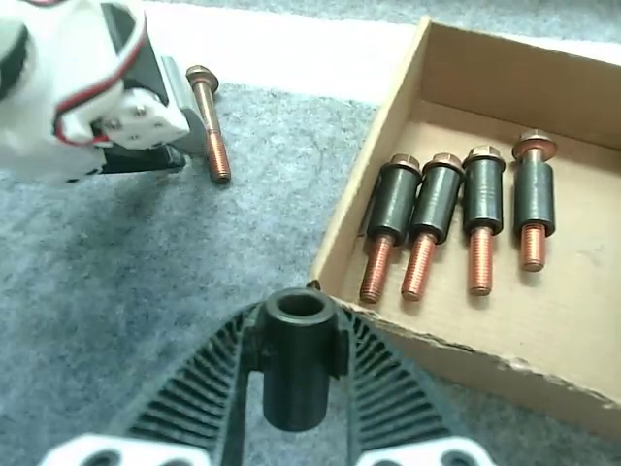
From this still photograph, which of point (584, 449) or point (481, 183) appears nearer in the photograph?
point (584, 449)

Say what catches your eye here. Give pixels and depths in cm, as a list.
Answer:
- cardboard box (505,73): 22.2 cm
- sleeve (293,389): 11.7 cm

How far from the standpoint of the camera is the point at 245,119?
24.8 centimetres

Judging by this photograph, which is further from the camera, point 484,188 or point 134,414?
point 484,188

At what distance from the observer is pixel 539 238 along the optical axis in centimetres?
19.7

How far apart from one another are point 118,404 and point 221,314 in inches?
2.04

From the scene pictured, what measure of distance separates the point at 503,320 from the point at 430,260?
0.130 feet

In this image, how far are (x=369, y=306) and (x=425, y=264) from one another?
0.031 m

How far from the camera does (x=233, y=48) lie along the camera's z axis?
278 millimetres

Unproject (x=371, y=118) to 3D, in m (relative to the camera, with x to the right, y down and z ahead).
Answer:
(0.028, -0.065, 0.249)

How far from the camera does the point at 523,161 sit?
0.218 m

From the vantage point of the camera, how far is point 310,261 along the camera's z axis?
0.671 feet

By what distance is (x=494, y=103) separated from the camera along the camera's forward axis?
0.239 metres

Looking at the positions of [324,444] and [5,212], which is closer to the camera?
[324,444]

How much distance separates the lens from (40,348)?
0.185m

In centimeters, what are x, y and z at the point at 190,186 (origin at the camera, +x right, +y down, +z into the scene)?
(-6.8, -2.4, 22.5)

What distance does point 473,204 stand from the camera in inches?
7.96

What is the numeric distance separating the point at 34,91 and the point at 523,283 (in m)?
0.197
